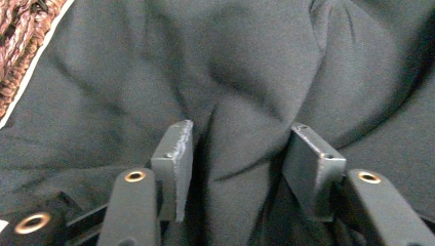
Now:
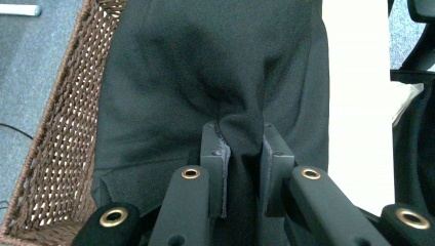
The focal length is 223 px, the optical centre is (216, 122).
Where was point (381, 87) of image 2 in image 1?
out of view
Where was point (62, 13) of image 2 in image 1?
out of view
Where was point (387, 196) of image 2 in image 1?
out of view
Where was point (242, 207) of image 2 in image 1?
moved
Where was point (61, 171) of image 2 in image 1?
out of view
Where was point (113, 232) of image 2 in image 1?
on the gripper
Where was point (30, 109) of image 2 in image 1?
out of view
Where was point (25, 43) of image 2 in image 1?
out of view
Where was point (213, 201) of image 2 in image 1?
on the gripper
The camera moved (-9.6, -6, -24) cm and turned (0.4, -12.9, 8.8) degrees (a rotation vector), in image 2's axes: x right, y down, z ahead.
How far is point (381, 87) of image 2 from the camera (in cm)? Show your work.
Same point in image 1: out of view, so can't triangulate
Estimated depth: about 36.1 cm
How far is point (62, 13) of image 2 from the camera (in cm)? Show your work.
Same point in image 1: out of view, so can't triangulate
Estimated depth: about 143.8 cm
